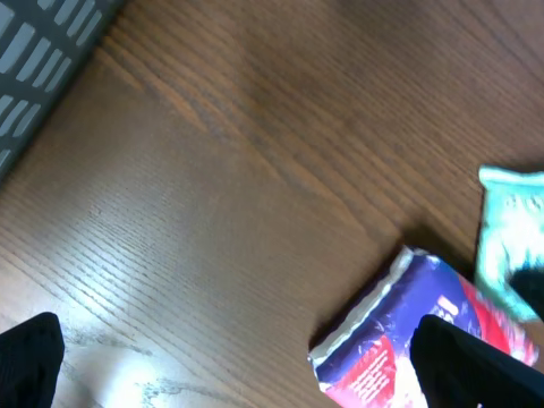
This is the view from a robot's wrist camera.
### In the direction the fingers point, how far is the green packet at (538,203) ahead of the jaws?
~0.214 meters

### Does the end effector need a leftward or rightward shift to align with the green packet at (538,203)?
right

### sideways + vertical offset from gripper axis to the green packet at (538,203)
right by 0.264 meters, down by 0.065 meters

